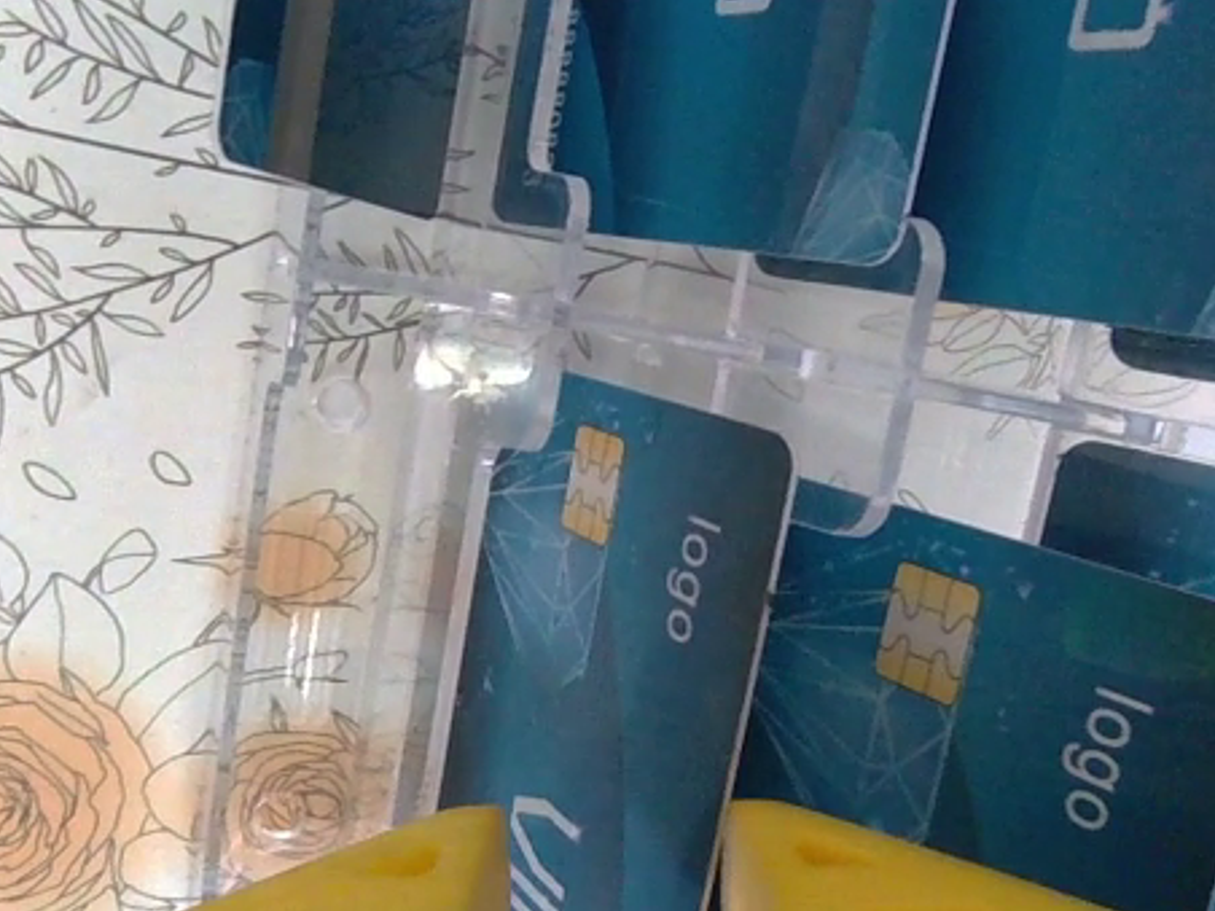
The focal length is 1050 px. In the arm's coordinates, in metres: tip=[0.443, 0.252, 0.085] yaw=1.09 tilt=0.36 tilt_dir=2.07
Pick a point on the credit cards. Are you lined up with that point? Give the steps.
Credit cards: pixel (638, 589)
Going straight down, the gripper lands at: (590, 791)
Error right in the image ~ 0.005 m
Error up in the image ~ 0.021 m
Image right, in the arm's axes = (cos(yaw), sin(yaw)) = (cos(1.09), sin(1.09)) = (0.462, 0.887)
Image up, in the arm's axes = (-sin(yaw), cos(yaw)) = (-0.887, 0.462)
Move = error right * image right + error up * image up = 0.005 * (0.462, 0.887) + 0.021 * (-0.887, 0.462) = (-0.016, 0.014) m
Target = tip + move = (0.443, 0.252) + (-0.016, 0.014) = (0.427, 0.266) m
Length of the move = sqrt((-0.016)**2 + 0.014**2) = 0.021 m
Lined up (within 0.02 m)? 0.021 >= 0.02, so no
